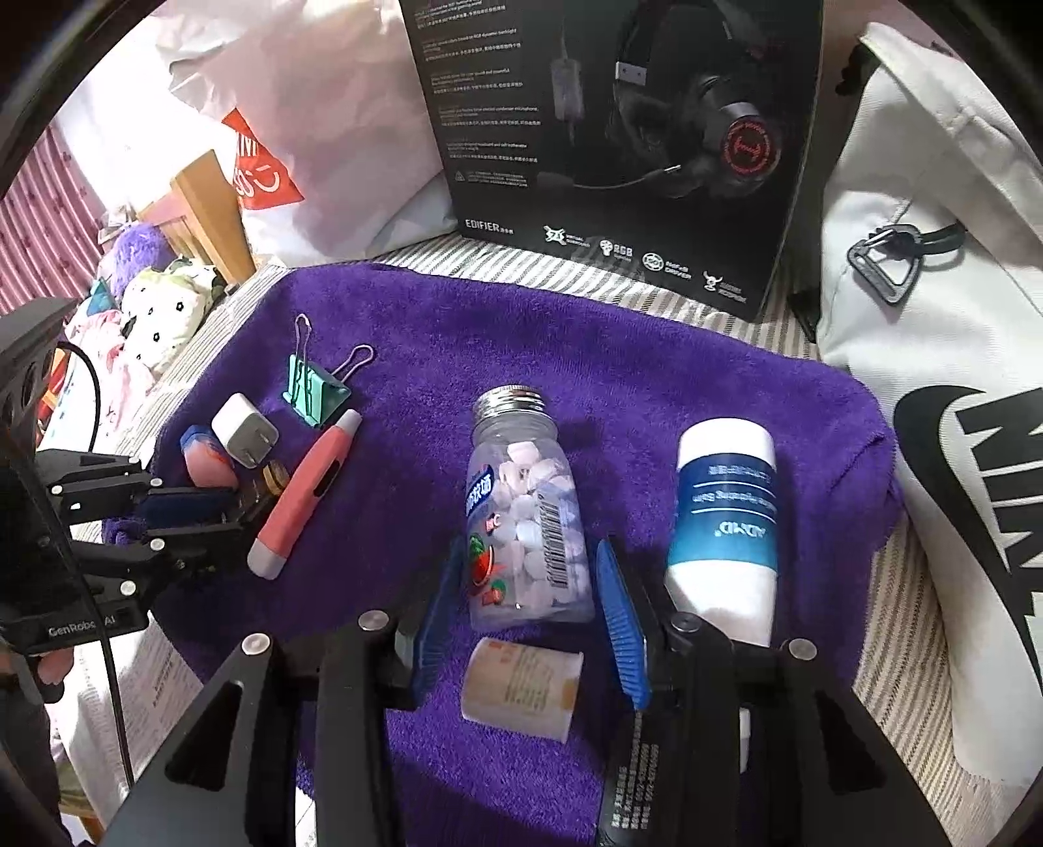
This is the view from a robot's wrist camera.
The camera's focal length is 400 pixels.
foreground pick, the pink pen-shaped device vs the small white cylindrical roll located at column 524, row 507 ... the small white cylindrical roll
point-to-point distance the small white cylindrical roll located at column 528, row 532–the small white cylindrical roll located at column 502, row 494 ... 15 millimeters
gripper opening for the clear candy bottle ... 35 millimeters
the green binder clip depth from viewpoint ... 178 millimeters
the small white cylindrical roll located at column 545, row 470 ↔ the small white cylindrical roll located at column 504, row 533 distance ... 24 millimeters
